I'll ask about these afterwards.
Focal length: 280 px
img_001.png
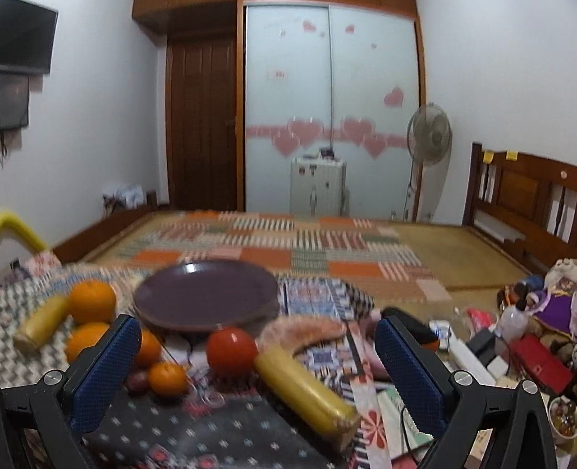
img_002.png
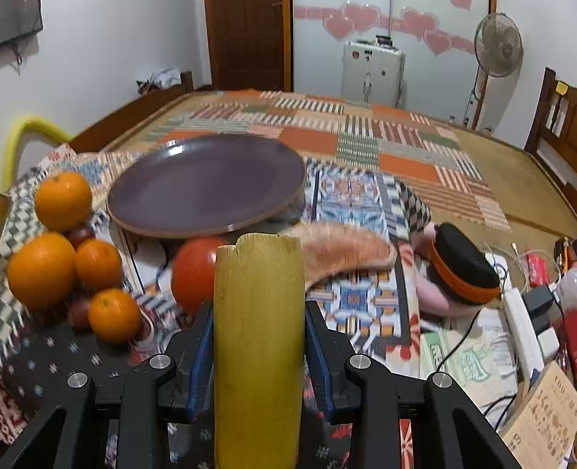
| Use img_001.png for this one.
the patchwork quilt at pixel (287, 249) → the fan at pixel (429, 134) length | 1.31 m. |
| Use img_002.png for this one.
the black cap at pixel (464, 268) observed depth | 0.32 m. |
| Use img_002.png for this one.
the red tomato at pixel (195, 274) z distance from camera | 0.14 m. |
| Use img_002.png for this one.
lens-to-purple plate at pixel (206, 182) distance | 0.27 m. |
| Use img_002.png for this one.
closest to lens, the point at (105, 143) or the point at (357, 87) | The point at (105, 143). |
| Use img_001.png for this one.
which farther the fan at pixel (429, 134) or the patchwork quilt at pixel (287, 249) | The fan. |
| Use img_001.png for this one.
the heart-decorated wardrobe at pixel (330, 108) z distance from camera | 2.06 m. |
